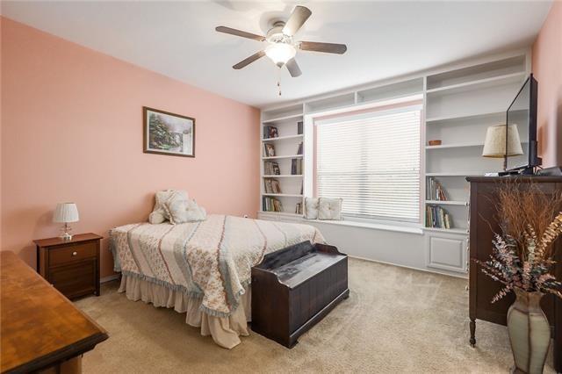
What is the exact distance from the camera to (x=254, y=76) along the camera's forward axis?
11.8 ft

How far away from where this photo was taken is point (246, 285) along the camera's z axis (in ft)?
6.75

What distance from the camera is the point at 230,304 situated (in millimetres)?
1884

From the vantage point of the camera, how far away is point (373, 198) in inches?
169

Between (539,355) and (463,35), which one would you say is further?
(463,35)

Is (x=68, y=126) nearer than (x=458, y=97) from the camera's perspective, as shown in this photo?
Yes

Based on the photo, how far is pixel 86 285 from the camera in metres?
2.60

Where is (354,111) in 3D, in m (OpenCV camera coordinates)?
(1.23, -1.26, 4.42)

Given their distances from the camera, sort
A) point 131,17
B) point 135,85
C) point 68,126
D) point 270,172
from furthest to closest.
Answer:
point 270,172 > point 135,85 > point 68,126 > point 131,17

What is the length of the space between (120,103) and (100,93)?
0.22m

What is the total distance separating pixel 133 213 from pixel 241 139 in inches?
88.0

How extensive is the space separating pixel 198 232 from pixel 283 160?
9.53ft

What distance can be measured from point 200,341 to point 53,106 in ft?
8.80

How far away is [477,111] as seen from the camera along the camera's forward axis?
322 centimetres

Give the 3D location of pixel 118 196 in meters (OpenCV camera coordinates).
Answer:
(-1.94, 0.11, 3.16)

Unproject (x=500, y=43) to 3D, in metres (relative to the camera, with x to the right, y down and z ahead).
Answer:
(2.26, -1.48, 2.72)

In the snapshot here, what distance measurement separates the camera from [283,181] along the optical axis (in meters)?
5.24

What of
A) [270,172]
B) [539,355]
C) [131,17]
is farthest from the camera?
[270,172]

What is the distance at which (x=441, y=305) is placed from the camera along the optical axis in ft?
8.11

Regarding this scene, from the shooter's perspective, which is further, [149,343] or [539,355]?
[149,343]

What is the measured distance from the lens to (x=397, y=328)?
210cm

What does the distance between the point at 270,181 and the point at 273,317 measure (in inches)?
136

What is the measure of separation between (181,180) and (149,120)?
0.91 meters
